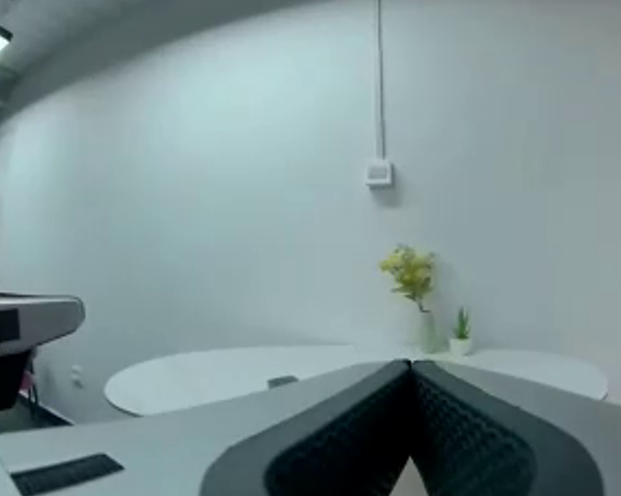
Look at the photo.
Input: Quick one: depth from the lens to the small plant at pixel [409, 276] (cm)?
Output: ~95.0 cm
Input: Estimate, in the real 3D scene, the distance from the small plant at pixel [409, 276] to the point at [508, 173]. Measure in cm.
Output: ~48.4 cm
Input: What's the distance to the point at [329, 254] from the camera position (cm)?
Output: ~119.3 cm
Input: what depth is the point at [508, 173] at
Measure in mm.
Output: ~934 mm
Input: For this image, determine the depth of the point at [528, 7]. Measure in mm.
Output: ~895 mm
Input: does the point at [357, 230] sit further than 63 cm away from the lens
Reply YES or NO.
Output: YES
